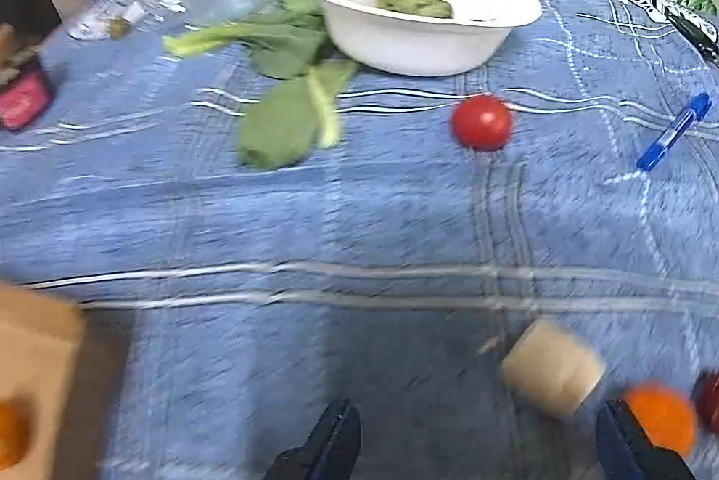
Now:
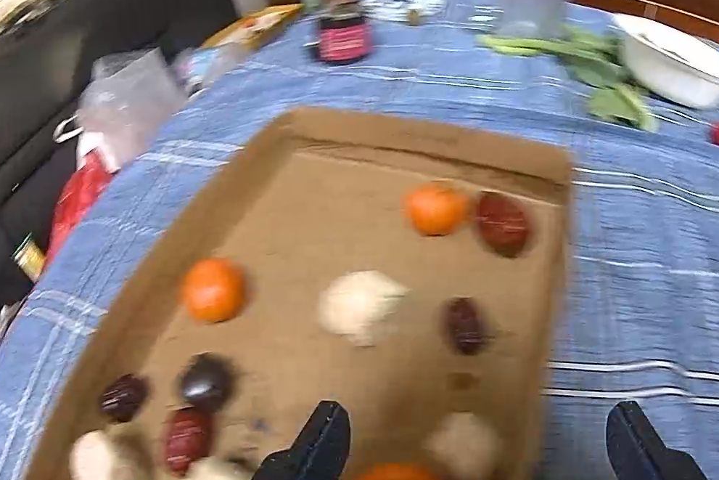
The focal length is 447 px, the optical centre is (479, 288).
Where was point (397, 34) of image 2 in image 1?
[89, 62]
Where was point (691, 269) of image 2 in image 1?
hidden
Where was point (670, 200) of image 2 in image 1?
[298, 310]
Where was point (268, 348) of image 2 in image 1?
out of view
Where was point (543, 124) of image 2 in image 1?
[136, 199]
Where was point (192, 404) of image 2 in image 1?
out of view
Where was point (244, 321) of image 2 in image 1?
out of view
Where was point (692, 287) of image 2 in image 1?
out of view
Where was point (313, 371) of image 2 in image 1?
out of view
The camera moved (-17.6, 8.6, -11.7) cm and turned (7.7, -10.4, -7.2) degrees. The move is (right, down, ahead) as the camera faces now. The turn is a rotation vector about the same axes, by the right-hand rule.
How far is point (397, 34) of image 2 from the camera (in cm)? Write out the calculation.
Match in image 1: (89, 62)
Lens distortion: too large to triangulate
Estimated depth ≈ 44.3 cm
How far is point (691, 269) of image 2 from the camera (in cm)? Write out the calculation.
Match in image 1: hidden, so can't triangulate
Estimated depth ≈ 25.3 cm
